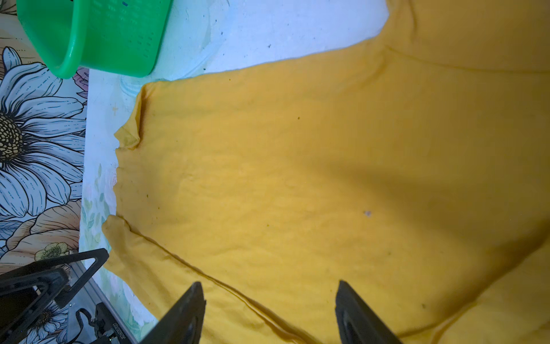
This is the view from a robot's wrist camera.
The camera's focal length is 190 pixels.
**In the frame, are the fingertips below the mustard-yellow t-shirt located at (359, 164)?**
Yes.

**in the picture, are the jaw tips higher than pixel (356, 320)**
Yes.

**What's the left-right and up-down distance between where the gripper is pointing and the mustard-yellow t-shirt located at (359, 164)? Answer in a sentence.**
Go 7.0 cm right and 3.3 cm up.

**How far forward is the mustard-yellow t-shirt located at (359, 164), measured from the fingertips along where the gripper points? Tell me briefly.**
About 7.3 cm along the axis.

